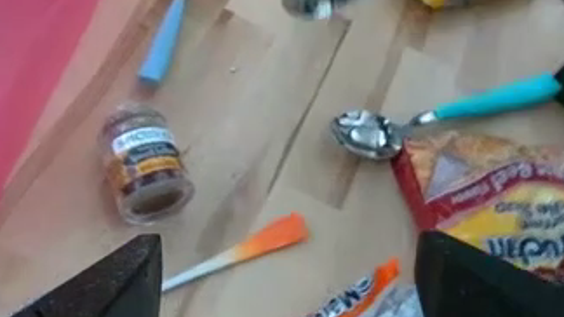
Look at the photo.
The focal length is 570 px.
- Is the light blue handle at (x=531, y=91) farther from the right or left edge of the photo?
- Left
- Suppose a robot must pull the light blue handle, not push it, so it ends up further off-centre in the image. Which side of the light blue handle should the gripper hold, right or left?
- Right
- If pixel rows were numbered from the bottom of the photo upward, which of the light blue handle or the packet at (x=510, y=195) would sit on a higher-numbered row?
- The light blue handle
